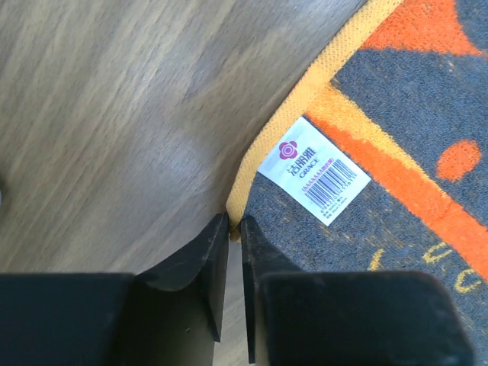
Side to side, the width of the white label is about 30 millimetres.
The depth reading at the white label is 138 millimetres.
